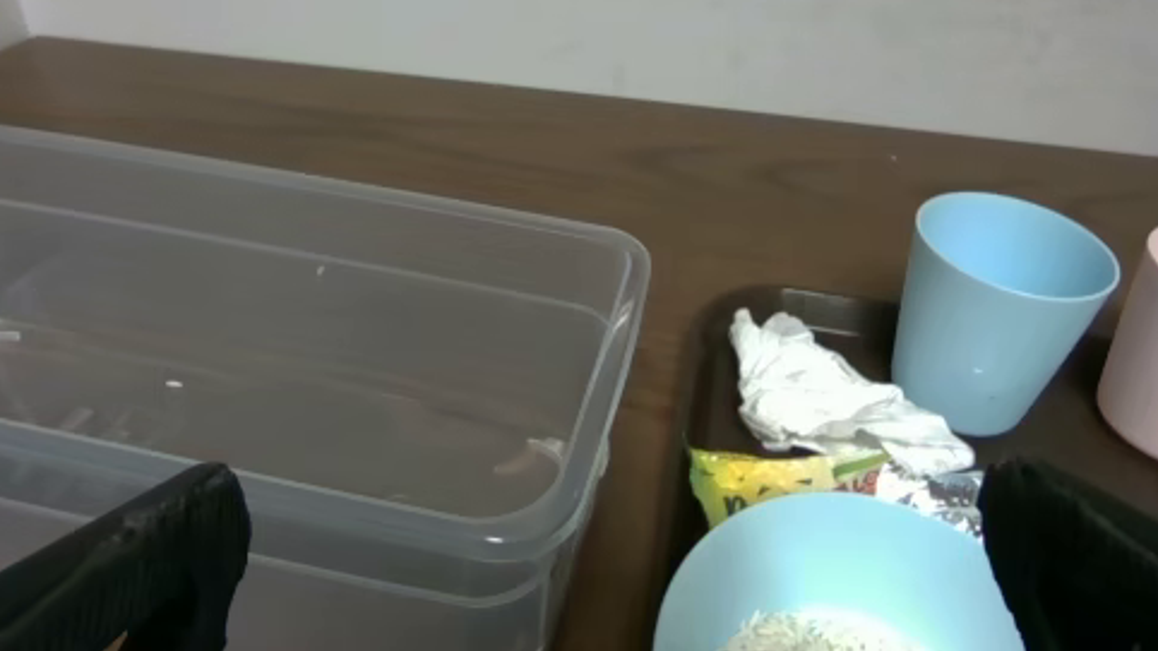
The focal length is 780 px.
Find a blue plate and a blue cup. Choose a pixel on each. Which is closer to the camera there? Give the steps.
Blue plate: at (839, 551), depth ≈ 23.7 cm
Blue cup: at (1022, 327), depth ≈ 28.4 cm
Depths: 23.7 < 28.4
Closer: blue plate
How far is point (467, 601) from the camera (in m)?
0.186
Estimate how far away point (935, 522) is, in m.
0.232
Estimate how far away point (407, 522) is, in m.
0.174
